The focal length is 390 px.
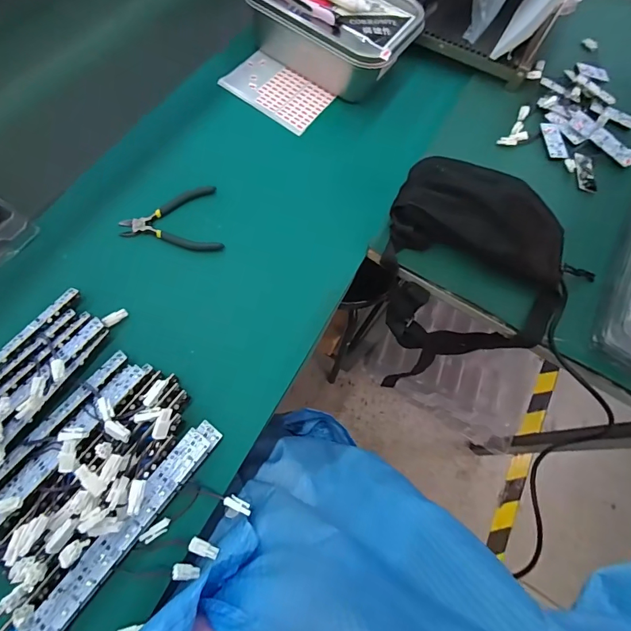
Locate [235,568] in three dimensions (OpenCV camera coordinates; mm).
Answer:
(-61, 186, 300)

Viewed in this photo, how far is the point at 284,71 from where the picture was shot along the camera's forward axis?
58.4 centimetres

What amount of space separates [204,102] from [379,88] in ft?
0.877

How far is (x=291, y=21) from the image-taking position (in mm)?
516

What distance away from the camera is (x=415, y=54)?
0.600 meters

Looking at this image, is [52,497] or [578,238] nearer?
[52,497]

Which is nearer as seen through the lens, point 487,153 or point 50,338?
point 50,338

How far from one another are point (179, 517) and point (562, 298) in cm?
46.7

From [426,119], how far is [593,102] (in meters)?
0.277

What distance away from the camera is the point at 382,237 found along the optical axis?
489 mm

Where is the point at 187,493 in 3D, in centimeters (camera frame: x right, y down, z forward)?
(-12.1, 16.4, 36.8)

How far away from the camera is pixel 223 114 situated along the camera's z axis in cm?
53.3

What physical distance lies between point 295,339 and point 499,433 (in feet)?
2.172

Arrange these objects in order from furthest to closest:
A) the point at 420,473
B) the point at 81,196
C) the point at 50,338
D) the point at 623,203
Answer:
the point at 420,473, the point at 623,203, the point at 81,196, the point at 50,338

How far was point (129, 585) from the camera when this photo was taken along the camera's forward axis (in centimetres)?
33.6

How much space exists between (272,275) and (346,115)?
0.935ft

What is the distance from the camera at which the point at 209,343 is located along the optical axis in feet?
1.431

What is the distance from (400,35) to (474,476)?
3.558ft

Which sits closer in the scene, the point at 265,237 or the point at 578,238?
the point at 265,237

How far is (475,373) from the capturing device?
0.918 meters

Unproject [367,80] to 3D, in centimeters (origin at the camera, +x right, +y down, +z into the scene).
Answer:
(7.5, -34.7, 54.9)

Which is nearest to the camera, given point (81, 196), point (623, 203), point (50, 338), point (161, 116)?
point (50, 338)

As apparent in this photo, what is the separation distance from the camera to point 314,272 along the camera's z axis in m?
0.476
